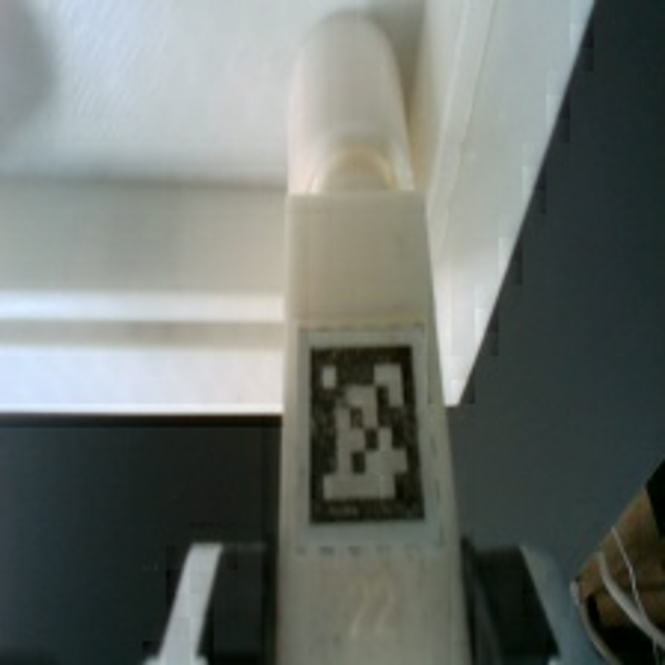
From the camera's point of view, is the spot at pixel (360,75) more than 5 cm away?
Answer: yes
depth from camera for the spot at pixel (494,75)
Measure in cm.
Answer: 10.7 cm
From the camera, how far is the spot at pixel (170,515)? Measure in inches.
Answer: 9.9 in
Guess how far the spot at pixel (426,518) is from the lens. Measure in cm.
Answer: 7.4 cm
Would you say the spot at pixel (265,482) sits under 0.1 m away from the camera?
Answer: no
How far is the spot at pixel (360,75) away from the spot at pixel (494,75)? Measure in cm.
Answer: 3.2 cm
